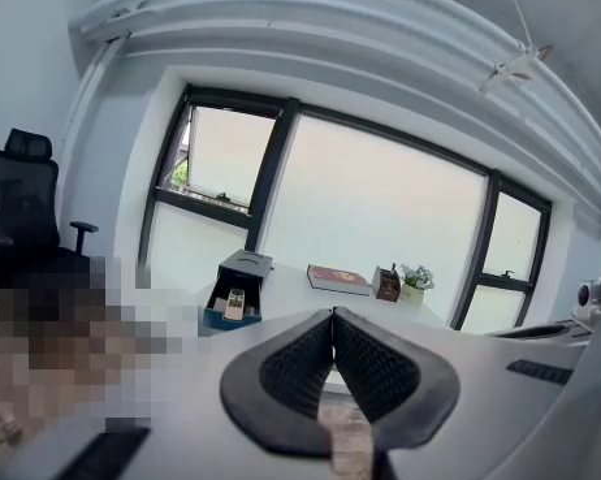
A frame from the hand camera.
What's the distance to point (342, 172) from the camera position in metres?
1.25 metres
Is the camera closer to point (180, 236) than to point (303, 132)?
no
How far from the camera would you say point (409, 187) is in metres?
1.21 metres
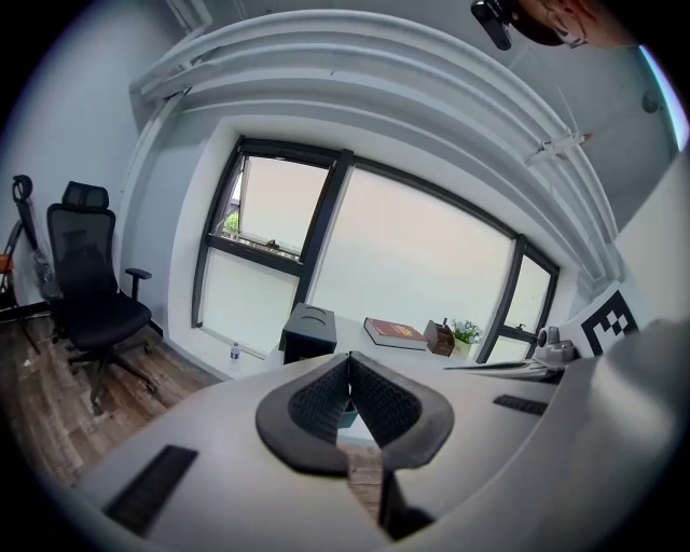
What's the distance to point (268, 181) from the camera position in metres?
1.17 metres
How far from the camera would you say point (231, 374) is in metres?
0.88 metres
